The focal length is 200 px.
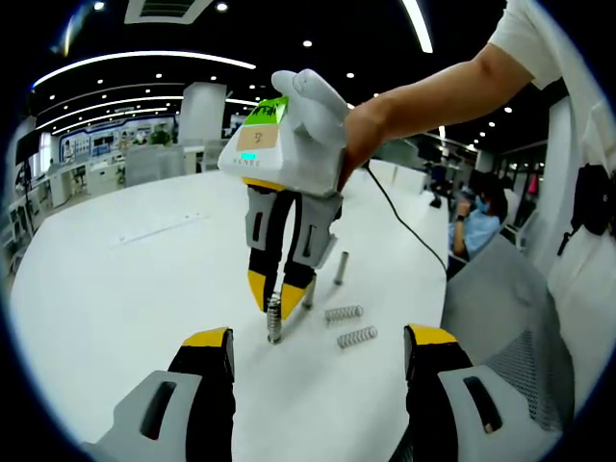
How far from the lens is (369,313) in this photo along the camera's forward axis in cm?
28.4

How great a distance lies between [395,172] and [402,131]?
148.2 cm

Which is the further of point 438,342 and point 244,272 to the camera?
point 244,272

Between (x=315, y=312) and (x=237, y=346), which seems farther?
(x=315, y=312)

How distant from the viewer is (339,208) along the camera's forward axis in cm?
16.0

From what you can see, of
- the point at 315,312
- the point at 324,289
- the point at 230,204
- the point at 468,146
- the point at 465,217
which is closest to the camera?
the point at 315,312

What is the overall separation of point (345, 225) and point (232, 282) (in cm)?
36.7

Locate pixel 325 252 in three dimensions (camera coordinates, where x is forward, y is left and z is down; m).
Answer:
(0.167, -0.008, 0.015)

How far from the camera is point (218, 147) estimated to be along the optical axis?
2647mm

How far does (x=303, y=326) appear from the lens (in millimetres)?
249

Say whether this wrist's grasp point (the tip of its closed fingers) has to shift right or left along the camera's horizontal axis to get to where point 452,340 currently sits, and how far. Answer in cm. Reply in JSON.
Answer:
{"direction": "right", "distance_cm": 6.6}

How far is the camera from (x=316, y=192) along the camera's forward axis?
0.131 metres

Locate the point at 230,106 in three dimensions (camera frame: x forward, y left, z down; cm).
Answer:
(485.4, 255.3, -384.2)

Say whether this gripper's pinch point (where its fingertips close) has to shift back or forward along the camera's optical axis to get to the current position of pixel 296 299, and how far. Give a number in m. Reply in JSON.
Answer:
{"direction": "forward", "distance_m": 0.064}

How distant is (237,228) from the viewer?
1.532 feet

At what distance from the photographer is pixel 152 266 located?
283mm

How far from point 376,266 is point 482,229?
88.2 cm

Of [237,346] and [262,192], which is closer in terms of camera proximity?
[262,192]

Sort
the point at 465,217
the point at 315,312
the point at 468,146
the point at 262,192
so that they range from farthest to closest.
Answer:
the point at 468,146, the point at 465,217, the point at 315,312, the point at 262,192

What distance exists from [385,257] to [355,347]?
26.2 centimetres

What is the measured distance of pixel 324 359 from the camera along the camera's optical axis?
0.206 metres

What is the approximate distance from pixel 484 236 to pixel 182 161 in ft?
6.318

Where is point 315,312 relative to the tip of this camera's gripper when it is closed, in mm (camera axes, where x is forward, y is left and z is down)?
(160, 4, 52)

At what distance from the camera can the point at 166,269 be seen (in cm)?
28.7

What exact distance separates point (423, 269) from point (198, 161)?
3.124m

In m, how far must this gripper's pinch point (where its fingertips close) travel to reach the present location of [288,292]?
0.071

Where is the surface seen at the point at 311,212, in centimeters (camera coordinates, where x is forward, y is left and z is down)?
(16.2, 0.3, -1.8)
